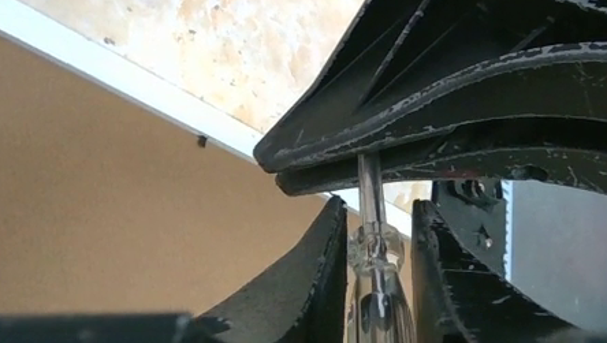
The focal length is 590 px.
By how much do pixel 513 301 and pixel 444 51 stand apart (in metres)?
0.086

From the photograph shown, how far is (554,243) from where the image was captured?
66.5cm

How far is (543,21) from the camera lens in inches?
5.14

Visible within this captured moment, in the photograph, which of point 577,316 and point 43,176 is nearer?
point 43,176

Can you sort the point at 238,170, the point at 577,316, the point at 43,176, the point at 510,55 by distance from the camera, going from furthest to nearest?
the point at 577,316
the point at 238,170
the point at 43,176
the point at 510,55

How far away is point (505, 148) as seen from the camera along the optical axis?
5.85 inches

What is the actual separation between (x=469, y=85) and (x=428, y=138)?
0.026 m

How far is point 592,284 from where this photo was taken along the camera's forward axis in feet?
2.354

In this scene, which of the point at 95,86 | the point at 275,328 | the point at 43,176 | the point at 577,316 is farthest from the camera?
the point at 577,316

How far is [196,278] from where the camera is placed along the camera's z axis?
331 millimetres

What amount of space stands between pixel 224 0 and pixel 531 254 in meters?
0.425

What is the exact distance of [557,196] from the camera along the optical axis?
69.3cm

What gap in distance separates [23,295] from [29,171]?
0.179 ft

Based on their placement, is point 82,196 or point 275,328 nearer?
point 275,328

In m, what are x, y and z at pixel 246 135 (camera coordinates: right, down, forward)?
(-0.033, -0.022, 0.366)

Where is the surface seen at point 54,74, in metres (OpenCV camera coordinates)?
(-0.118, -0.047, 0.297)

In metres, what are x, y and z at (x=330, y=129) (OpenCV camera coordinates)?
(0.008, -0.012, 0.169)

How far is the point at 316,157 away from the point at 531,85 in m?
0.066

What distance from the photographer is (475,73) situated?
0.133 metres

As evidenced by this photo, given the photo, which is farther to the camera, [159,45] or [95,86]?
[159,45]

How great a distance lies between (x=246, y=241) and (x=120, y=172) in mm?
84

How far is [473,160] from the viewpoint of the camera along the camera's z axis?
15.7cm

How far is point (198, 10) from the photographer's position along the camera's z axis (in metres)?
0.388
